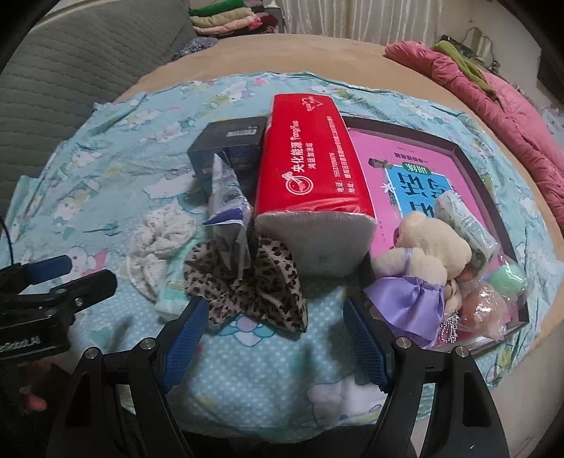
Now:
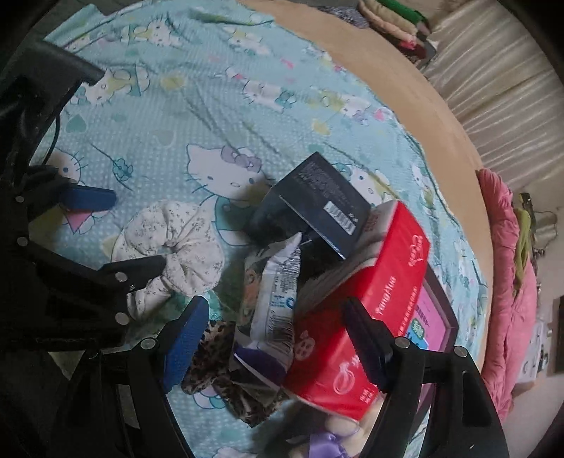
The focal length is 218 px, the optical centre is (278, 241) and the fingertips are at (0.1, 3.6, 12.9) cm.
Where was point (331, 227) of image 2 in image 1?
[239, 139]
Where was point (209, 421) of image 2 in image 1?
[268, 357]
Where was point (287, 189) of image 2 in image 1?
[197, 145]
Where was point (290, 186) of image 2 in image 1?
[198, 142]
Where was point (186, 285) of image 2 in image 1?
[172, 242]
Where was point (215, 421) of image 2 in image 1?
[273, 355]
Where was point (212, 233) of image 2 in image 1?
[180, 211]
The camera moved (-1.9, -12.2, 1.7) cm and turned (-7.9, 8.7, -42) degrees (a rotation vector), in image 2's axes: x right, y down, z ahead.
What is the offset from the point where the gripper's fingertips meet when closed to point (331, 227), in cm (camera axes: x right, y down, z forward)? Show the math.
Match in image 1: (239, 139)
Lens distortion: too large to triangulate
Depth by eye ≈ 15.8 cm
Right of the camera = (x - centre x) * depth / focal length = (331 - 278) * 15.8 / 218 = 3.8 cm
Down from the camera = (y - centre y) * depth / focal length = (227 - 241) * 15.8 / 218 = -1.0 cm
Offset = (right, down, depth) - fingertips = (3.8, -1.0, 15.8) - (0.1, 3.6, 12.9) = (3.7, -4.6, 2.9) cm
Between the fingers? no
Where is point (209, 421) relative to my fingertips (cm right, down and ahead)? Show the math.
Match in image 1: (268, 357)
Lens distortion: too large to triangulate
Depth by eye ≈ 13.5 cm
Right of the camera ≈ -6.0 cm
Down from the camera ≈ 15.8 cm
Offset = (right, down, depth) - fingertips = (-6.0, 15.8, 13.5) - (0.1, 3.6, 12.9) = (-6.1, 12.2, 0.6) cm
Between the fingers? no
